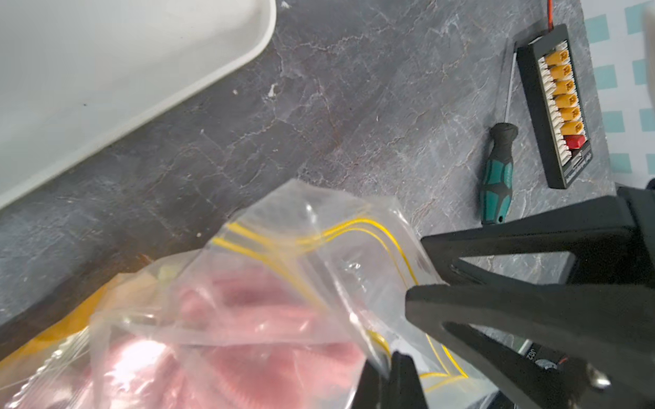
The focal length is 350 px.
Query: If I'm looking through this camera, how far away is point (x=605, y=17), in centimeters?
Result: 36.4 cm
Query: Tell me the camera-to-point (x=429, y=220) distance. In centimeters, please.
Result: 26.5 cm
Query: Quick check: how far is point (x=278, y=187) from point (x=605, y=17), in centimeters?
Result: 44.3 cm
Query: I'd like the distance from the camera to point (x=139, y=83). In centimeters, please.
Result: 17.2 cm
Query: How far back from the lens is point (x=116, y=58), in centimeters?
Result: 16.7 cm
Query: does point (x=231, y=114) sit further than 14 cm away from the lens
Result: Yes
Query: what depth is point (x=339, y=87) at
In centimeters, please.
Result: 22.1 cm
